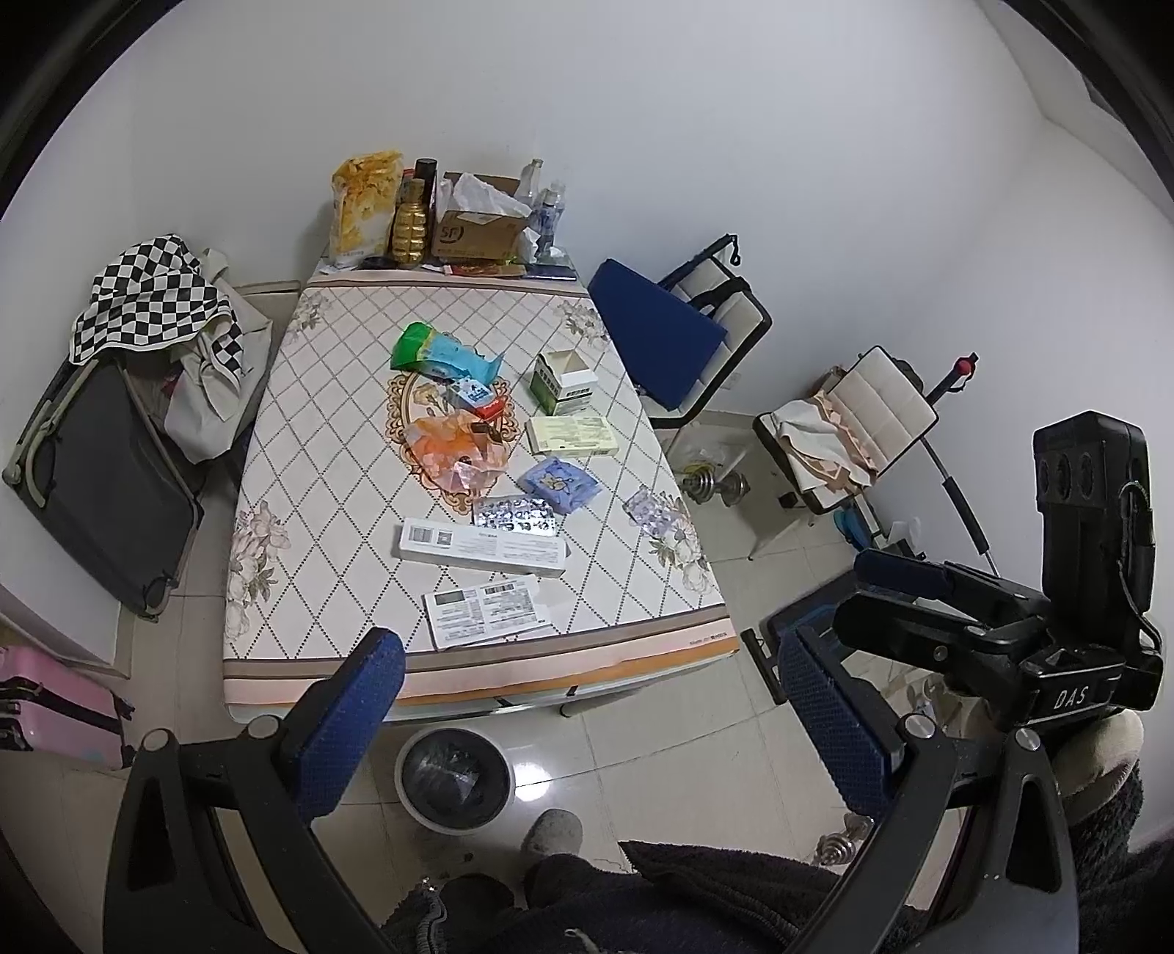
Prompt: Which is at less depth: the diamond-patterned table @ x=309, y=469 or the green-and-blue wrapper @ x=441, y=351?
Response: the diamond-patterned table

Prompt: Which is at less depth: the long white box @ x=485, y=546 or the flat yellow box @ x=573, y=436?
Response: the long white box

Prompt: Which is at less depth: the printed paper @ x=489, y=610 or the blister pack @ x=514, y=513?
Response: the printed paper

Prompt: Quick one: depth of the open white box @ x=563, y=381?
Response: 68.4 cm

